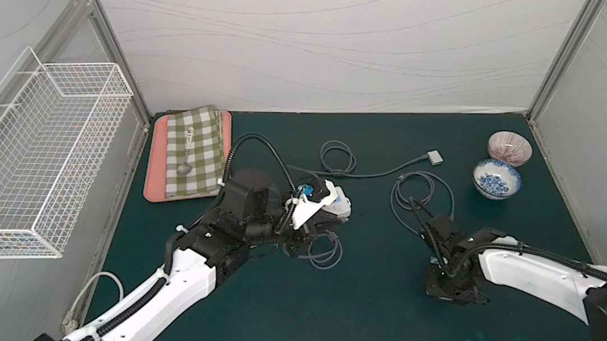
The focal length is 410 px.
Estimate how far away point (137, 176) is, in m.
1.077
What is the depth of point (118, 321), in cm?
45.4
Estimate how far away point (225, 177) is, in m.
0.605
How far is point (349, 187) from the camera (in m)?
1.057
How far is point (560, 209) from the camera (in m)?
1.054
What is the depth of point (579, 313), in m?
0.494
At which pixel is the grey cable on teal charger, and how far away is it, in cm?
(338, 157), 111.7 cm
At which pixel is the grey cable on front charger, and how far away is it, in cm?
(324, 245), 95.6 cm
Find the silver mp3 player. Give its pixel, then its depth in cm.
(436, 158), 111.8 cm
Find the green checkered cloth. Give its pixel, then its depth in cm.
(194, 136), 117.8 cm
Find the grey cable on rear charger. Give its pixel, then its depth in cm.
(427, 176), 110.1 cm
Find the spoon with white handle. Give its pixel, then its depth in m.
(186, 168), 1.092 m
